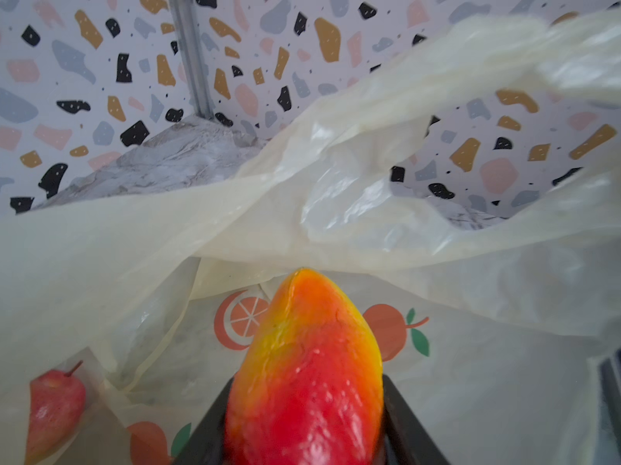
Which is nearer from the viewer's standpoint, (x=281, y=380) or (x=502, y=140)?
(x=281, y=380)

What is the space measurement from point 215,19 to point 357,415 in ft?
2.020

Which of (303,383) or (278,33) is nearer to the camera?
(303,383)

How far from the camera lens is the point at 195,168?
435 mm

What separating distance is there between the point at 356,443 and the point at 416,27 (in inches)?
19.05

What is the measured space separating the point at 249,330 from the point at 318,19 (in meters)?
0.453

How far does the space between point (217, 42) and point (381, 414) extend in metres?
0.619

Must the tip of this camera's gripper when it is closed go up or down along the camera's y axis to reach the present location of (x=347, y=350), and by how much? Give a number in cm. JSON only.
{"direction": "up", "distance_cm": 2.2}

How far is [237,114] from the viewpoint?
1.938 feet

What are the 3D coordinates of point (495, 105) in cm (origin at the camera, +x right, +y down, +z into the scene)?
(27.9, -17.9, 40.5)

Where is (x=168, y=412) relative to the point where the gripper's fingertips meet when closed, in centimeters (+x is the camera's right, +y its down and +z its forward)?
(-11.7, 8.8, 11.8)

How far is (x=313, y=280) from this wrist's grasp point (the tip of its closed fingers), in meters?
0.037

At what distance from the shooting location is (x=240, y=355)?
0.248m

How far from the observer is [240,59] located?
1.693ft

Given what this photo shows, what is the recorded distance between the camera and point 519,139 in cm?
41.6

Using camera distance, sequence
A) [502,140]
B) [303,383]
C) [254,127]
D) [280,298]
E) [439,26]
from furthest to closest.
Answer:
[254,127] > [502,140] > [439,26] > [280,298] > [303,383]

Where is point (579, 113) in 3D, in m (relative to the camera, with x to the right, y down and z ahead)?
(0.370, -0.154, 0.373)

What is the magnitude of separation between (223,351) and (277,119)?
45.5 cm

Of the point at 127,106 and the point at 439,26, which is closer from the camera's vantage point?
the point at 439,26

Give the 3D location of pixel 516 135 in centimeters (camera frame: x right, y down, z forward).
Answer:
(31.9, -13.9, 41.5)

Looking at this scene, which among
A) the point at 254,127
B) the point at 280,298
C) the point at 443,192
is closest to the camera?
the point at 280,298

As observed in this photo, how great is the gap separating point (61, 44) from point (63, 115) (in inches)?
3.36

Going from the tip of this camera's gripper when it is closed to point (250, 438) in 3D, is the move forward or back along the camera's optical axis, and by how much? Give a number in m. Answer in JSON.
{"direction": "back", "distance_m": 0.034}

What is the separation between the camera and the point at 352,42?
16.97 inches

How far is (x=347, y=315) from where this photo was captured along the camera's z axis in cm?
8.6

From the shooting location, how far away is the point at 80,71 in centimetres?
38.2

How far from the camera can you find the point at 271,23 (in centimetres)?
45.7
